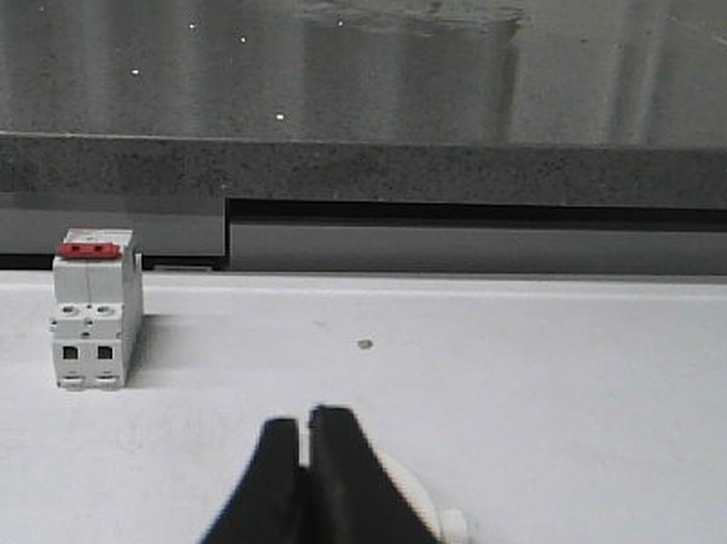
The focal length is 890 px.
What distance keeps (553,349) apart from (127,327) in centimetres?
24.2

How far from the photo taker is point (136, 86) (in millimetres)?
627

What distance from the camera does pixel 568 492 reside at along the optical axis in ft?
1.367

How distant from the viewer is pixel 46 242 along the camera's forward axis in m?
0.567

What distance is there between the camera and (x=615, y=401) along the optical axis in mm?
484

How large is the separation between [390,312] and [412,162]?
93mm

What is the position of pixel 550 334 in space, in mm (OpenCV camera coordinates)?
(110, 37, 542)

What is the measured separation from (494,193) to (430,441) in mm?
184

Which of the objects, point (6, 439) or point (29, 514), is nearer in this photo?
point (29, 514)

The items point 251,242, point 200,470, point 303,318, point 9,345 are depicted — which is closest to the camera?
point 200,470

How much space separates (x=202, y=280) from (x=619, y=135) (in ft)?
0.922

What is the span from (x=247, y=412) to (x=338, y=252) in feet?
0.563

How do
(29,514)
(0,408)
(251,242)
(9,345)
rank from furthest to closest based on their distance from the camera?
(251,242)
(9,345)
(0,408)
(29,514)

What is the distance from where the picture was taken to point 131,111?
57.3 centimetres

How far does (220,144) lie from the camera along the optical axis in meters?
0.531

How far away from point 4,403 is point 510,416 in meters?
0.257

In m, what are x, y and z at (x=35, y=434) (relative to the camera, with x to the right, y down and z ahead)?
(-0.158, 0.078, 0.424)

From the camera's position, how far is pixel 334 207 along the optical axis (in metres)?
0.594

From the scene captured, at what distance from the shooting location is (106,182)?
0.536 meters

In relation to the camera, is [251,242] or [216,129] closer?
[216,129]

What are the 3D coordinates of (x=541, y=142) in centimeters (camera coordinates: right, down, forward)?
(10.9, -8.0, 55.6)

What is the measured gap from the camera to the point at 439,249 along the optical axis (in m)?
0.601

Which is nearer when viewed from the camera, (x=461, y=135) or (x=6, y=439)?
(x=6, y=439)
